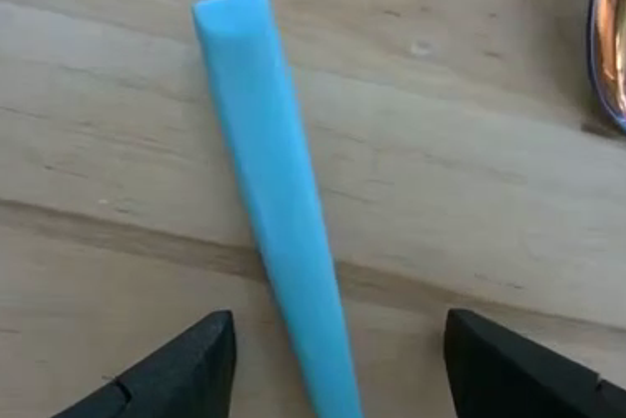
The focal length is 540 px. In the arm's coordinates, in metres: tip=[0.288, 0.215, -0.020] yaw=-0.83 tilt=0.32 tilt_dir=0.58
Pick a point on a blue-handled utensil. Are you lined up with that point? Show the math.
Blue-handled utensil: pixel (275, 218)
Spot straight below the gripper: (342, 332)
Gap right in the picture ≈ -0.013 m
Gap up in the picture ≈ 0.023 m
Picture right, in the arm's axes = (cos(yaw), sin(yaw)) = (cos(-0.83), sin(-0.83)) = (0.675, -0.738)
Picture up, in the arm's axes = (-sin(yaw), cos(yaw)) = (0.738, 0.675)
Move = gap right · picture right + gap up · picture up = -0.013 · (0.675, -0.738) + 0.023 · (0.738, 0.675) = (0.008, 0.025) m
Target = tip + move = (0.288, 0.215) + (0.008, 0.025) = (0.296, 0.240) m
Distance to move = √(0.008² + 0.025²) = 0.026 m
Lined up (within 0.02 m)? 0.026 ≥ 0.02, so no
